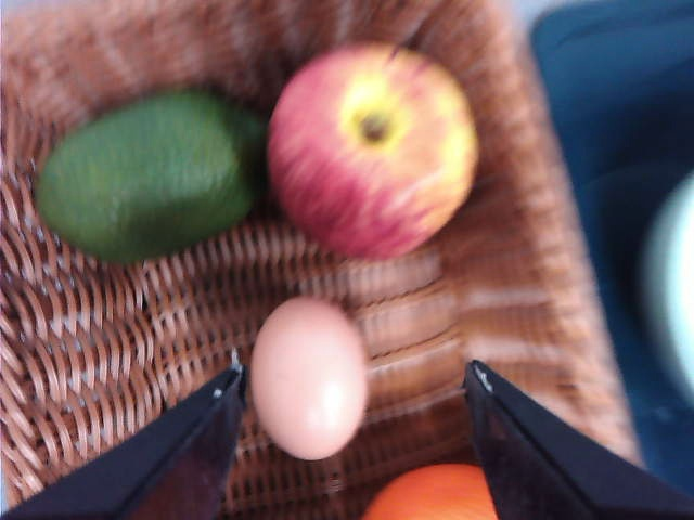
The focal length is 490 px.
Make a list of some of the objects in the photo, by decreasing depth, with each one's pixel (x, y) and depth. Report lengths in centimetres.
dark blue container: [617, 75], 23.1 cm
brown wicker basket: [92, 352], 18.4 cm
brown egg: [308, 368], 17.5 cm
orange fruit: [448, 491], 17.2 cm
green avocado: [161, 174], 16.2 cm
red yellow apple: [372, 146], 14.9 cm

